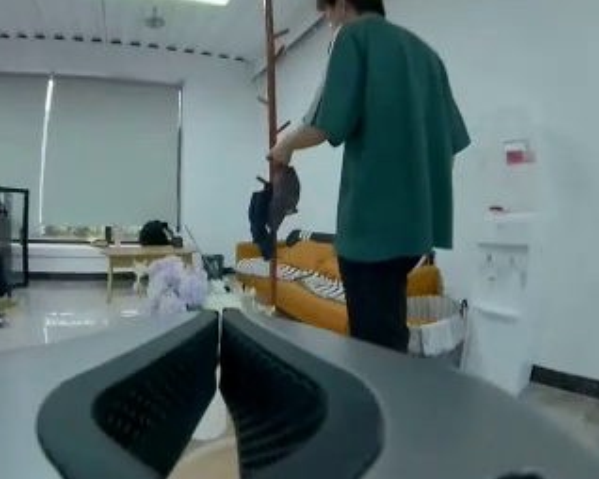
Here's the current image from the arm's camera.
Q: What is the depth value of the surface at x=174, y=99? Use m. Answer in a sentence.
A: The z-distance from the camera to the surface at x=174, y=99 is 3.24 m.
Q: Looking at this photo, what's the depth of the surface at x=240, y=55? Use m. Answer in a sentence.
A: From the viewpoint of this photo, the surface at x=240, y=55 is 3.29 m away.
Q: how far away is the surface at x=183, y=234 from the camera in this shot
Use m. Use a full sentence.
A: The distance between the camera and the surface at x=183, y=234 comes out to 3.52 m.
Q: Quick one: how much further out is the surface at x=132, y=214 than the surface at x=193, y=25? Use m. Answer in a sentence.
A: From the viewpoint, the surface at x=132, y=214 is farther than the surface at x=193, y=25 by approximately 0.78 m.
